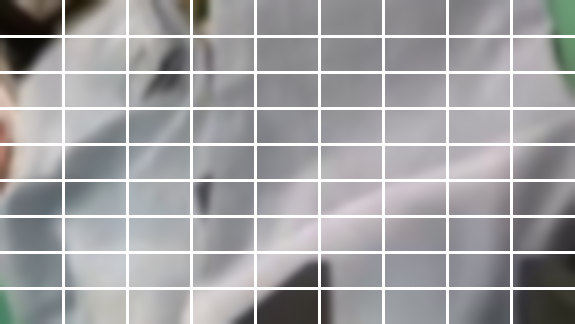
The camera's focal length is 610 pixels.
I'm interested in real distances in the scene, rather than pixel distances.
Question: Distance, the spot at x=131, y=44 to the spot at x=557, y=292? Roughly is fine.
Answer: 470 millimeters

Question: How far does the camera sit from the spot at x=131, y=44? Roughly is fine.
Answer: 510 millimeters

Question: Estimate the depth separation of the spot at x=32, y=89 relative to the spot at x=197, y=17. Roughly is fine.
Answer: 79 millimeters

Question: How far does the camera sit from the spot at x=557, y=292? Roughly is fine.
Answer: 83 millimeters

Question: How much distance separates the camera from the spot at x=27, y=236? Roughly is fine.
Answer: 451 millimeters

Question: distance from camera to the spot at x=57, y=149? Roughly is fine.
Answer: 490 millimeters

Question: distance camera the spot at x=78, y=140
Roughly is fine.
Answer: 482 millimeters

